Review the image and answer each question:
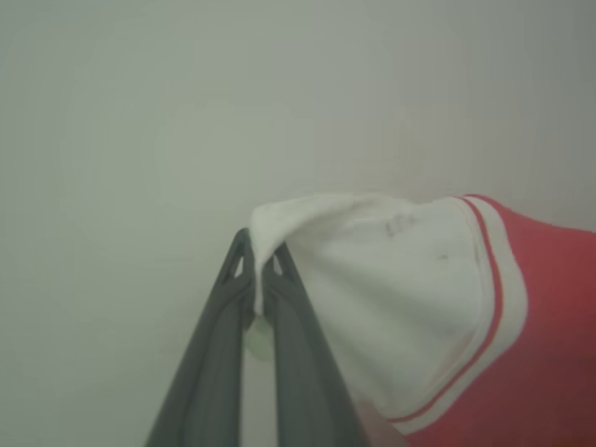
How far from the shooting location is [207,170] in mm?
221

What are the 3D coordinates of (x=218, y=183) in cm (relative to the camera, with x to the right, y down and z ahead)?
(-6.0, -3.0, 22.4)

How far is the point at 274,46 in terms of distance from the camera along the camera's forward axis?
217 mm

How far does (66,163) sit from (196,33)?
0.133 metres

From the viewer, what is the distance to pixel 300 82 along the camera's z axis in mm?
223

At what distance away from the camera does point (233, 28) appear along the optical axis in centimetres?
21.1

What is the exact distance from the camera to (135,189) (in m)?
0.213

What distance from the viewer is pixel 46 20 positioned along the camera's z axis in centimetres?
18.7

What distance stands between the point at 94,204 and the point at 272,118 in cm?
14.6

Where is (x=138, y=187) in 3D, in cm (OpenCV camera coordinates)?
(-11.7, -2.7, 21.3)

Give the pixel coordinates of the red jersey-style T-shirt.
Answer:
[559,310]

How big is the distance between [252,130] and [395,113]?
4.37 inches

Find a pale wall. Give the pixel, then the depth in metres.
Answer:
(63, 154), 0.200 metres

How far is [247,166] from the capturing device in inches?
8.87

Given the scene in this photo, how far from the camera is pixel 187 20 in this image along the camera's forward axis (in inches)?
8.03

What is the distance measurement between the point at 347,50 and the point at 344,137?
2.54 inches
